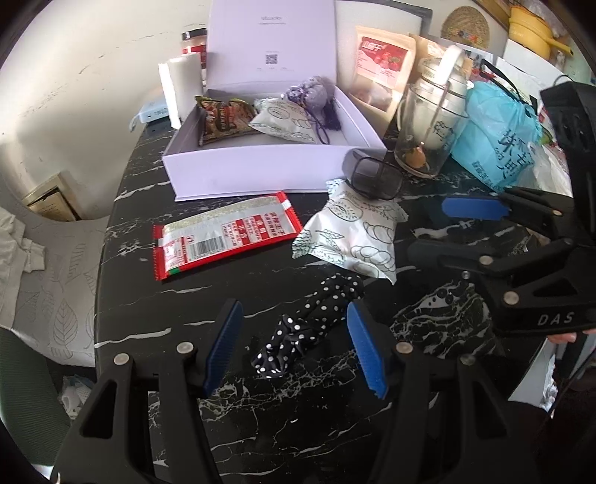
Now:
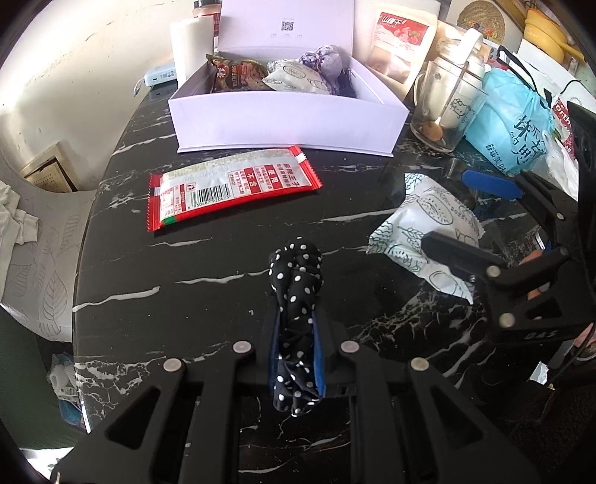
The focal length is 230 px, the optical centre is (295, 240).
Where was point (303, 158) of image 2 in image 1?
[288, 205]
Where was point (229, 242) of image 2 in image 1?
[226, 289]
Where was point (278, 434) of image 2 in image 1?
[272, 444]
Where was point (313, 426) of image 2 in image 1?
[301, 437]
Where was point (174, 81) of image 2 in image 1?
[167, 118]
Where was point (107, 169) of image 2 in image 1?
[112, 214]
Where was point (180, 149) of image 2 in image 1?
[177, 198]
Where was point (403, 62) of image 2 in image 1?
[385, 89]
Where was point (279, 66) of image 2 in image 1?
[264, 107]
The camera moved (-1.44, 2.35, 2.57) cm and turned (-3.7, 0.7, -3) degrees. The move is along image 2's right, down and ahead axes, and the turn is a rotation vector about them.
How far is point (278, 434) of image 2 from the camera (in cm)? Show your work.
Match in image 1: (272, 444)
Lens distortion: too large to triangulate
Depth by eye ≈ 9.2 cm
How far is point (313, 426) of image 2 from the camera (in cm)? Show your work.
Match in image 1: (301, 437)
Lens distortion: too large to triangulate
Depth by eye ≈ 9.7 cm
